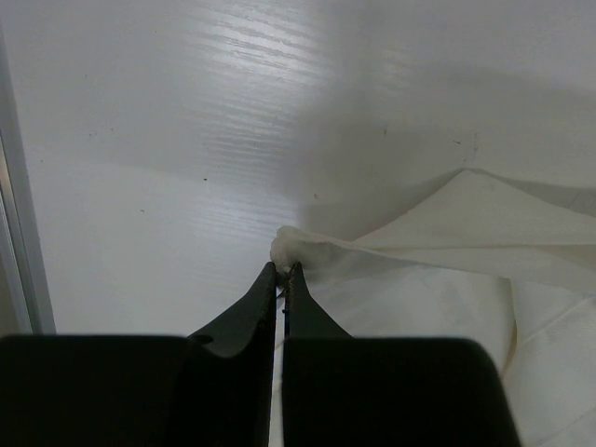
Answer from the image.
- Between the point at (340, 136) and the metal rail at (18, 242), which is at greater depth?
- The metal rail at (18, 242).
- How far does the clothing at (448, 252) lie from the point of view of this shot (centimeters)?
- 17.6 cm.
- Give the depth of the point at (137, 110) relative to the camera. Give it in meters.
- 0.167 m.
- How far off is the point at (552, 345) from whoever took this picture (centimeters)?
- 19.6 cm.
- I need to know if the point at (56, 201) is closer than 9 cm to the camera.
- Nope.
